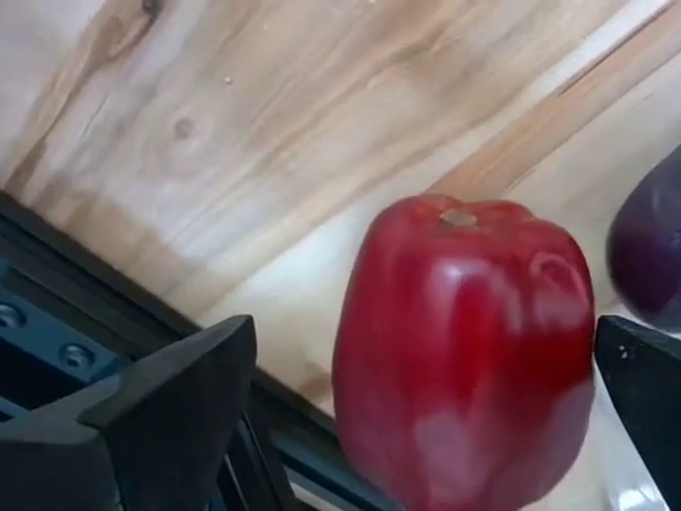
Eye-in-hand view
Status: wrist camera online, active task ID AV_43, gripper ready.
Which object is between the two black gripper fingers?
the shiny red pepper
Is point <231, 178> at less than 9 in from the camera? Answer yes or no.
yes
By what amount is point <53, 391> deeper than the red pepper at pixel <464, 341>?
2.8 in
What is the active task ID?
AV_43
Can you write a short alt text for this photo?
A glossy red pepper sits between a robot gripper's black fingers above a wood-grain surface, with a dark purple object at the right edge.
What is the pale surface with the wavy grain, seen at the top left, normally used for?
A flat wooden surface like this is normally used for putting things on or working on.
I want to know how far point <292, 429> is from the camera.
7.1 in
